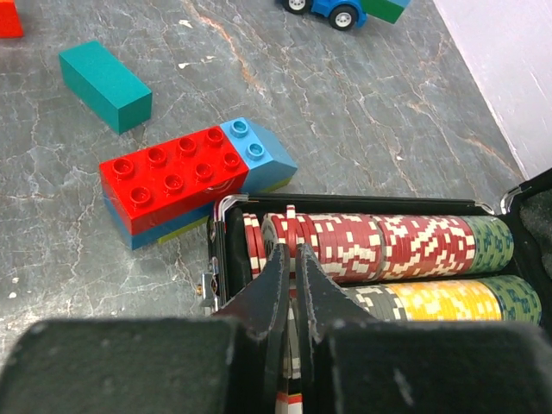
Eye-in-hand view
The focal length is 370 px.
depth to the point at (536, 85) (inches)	13.8
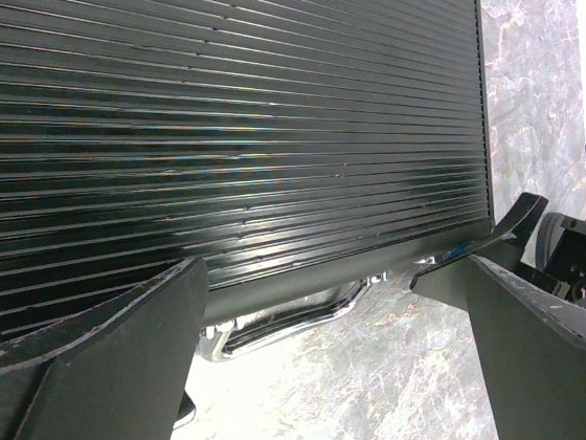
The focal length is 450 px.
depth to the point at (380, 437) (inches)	12.6
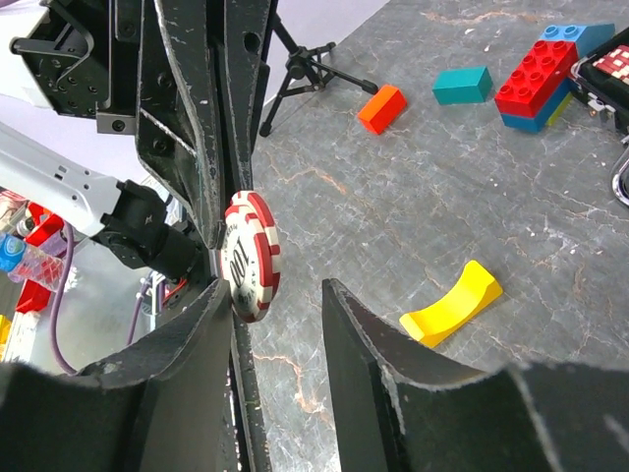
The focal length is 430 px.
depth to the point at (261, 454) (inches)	15.2
